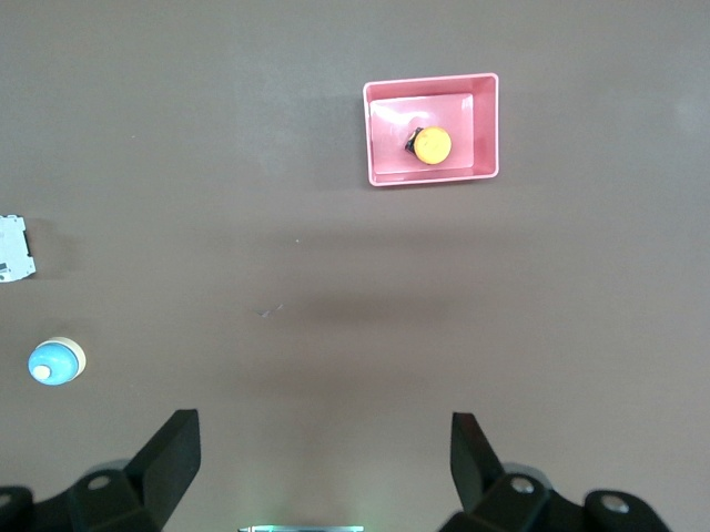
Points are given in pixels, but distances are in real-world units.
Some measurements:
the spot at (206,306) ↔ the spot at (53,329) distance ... 215 millimetres.
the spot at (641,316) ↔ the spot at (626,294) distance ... 43 millimetres.
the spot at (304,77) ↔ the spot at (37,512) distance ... 500 millimetres.
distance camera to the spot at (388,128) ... 526 millimetres.
